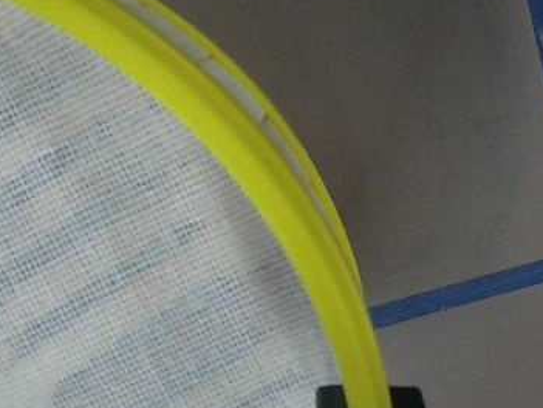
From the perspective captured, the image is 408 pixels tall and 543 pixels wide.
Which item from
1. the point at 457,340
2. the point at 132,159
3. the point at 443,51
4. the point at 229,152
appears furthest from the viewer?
the point at 457,340

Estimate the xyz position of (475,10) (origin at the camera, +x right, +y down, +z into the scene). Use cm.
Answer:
(8.1, -7.7, 27.9)

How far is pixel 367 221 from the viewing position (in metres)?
0.299

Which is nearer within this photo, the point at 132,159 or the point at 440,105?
the point at 132,159

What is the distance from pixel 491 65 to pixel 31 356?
20.4 cm

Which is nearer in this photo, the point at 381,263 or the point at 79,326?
the point at 79,326

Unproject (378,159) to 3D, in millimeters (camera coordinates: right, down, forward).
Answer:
(44, -18, 293)

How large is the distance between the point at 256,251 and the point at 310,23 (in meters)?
0.150

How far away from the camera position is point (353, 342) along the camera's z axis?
0.127 metres

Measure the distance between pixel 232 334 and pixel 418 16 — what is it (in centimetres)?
16.9

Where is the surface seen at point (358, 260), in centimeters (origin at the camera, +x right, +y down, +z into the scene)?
(3.6, 2.4, 30.2)

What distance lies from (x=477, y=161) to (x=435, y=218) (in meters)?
0.029

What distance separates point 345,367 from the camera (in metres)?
0.128

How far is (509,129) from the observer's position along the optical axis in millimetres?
289

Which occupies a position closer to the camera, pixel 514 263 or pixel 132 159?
pixel 132 159

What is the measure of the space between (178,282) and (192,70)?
0.199ft

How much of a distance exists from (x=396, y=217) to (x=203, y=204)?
157 mm

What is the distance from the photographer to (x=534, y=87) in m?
0.285

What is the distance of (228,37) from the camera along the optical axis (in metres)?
0.284

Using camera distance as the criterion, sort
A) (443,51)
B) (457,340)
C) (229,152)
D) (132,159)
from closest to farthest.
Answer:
(229,152), (132,159), (443,51), (457,340)

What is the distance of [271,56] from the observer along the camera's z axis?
0.285m

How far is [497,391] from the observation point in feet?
1.027

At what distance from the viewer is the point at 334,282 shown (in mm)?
124
